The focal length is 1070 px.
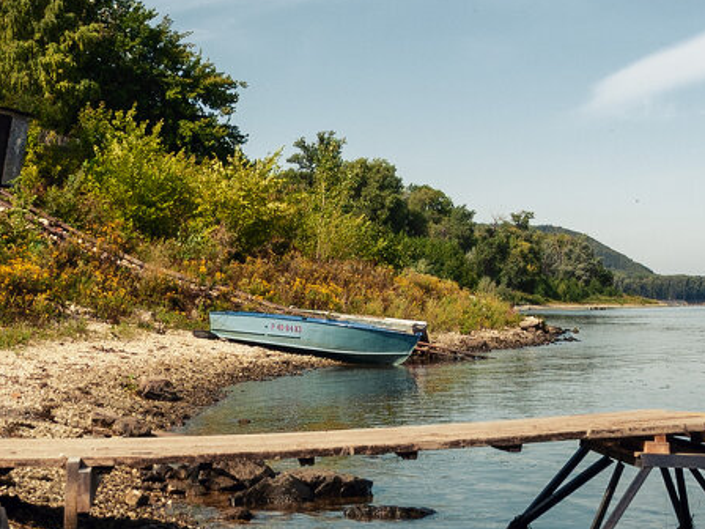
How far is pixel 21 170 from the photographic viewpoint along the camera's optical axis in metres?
32.0

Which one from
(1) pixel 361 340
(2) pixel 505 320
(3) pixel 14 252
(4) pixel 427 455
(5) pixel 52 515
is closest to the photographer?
(5) pixel 52 515

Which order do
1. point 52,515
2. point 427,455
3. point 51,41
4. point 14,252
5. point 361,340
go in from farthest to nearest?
point 51,41
point 361,340
point 14,252
point 427,455
point 52,515

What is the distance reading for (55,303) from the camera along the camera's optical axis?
24.6 m

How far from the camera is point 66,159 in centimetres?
3827

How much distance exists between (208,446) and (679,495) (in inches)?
207

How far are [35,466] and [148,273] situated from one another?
21240mm

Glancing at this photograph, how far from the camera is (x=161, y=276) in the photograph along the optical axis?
30.4 metres

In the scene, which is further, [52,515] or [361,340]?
[361,340]

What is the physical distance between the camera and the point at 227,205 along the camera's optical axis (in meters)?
37.0

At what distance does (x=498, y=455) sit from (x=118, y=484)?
23.8 ft

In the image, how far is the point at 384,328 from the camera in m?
30.8

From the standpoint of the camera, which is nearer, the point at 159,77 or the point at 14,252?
the point at 14,252

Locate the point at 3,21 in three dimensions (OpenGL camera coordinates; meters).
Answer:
(-15.92, 11.07, -47.24)

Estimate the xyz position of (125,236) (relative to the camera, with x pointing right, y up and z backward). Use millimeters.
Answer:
(-6854, 862, -31994)

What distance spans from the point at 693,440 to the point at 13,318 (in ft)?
48.9

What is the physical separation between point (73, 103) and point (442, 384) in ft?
84.6

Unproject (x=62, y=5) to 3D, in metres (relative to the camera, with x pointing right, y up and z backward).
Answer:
(-13.17, 11.71, -46.96)

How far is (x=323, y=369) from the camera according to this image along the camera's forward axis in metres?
30.6

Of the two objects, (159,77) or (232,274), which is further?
(159,77)

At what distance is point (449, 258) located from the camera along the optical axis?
71.2 m

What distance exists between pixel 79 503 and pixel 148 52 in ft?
143

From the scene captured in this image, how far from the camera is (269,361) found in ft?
95.0
